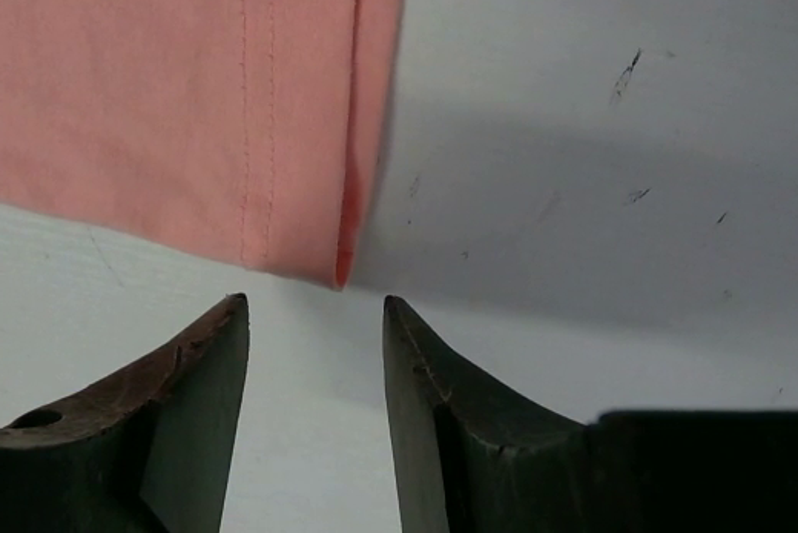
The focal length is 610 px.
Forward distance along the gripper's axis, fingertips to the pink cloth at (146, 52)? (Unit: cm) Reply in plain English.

Projected onto the approach axis, the distance from the fingertips to the pink cloth at (146, 52) comes to 3.9 cm.

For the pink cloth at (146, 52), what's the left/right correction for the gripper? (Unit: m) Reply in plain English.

The lateral shift required before the jaws line up with the pink cloth at (146, 52) is 0.038 m to the left.

